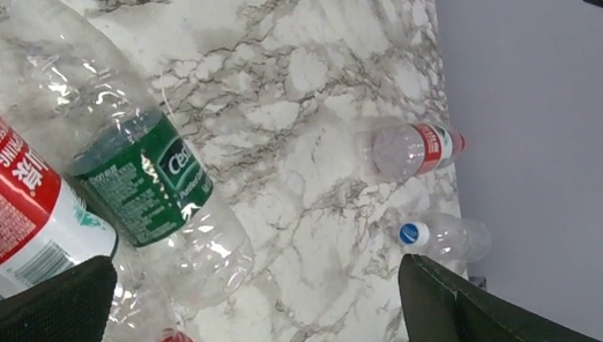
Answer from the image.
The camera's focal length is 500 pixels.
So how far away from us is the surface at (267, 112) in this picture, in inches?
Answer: 17.6
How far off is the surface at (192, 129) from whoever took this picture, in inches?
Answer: 14.7
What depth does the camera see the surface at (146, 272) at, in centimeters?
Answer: 26.6
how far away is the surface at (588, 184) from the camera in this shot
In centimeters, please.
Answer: 75.7
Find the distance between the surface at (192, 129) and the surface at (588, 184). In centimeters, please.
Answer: 63.7
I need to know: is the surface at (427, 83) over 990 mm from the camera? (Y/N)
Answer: N
